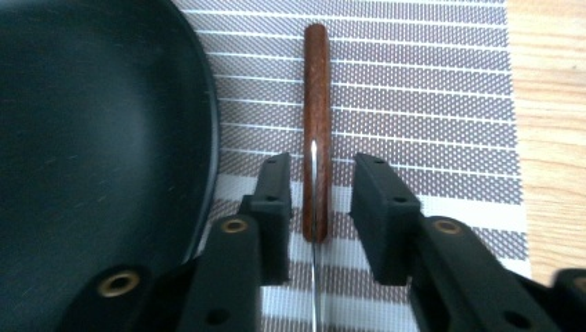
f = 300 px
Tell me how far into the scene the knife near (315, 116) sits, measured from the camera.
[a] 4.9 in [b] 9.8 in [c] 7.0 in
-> [a]
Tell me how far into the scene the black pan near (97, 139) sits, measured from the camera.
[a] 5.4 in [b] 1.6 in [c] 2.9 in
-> [a]
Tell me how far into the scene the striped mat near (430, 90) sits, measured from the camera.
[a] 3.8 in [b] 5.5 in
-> [b]
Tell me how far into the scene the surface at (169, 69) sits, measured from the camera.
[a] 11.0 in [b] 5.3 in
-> [b]
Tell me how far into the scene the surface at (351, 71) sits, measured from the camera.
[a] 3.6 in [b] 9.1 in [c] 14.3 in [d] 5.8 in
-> [d]
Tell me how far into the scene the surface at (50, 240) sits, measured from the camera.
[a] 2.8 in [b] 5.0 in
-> [b]
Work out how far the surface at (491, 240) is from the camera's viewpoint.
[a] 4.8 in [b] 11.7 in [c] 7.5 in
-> [a]
